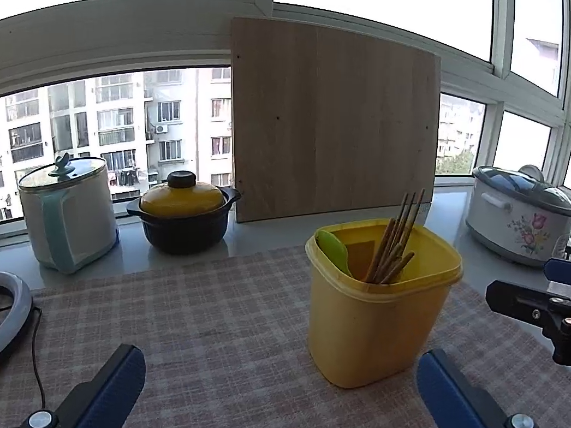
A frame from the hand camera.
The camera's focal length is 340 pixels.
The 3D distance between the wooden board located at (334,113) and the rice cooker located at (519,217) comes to 17.2 inches.
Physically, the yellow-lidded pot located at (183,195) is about 5.4 inches in length.
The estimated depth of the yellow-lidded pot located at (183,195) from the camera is 20.9 inches.
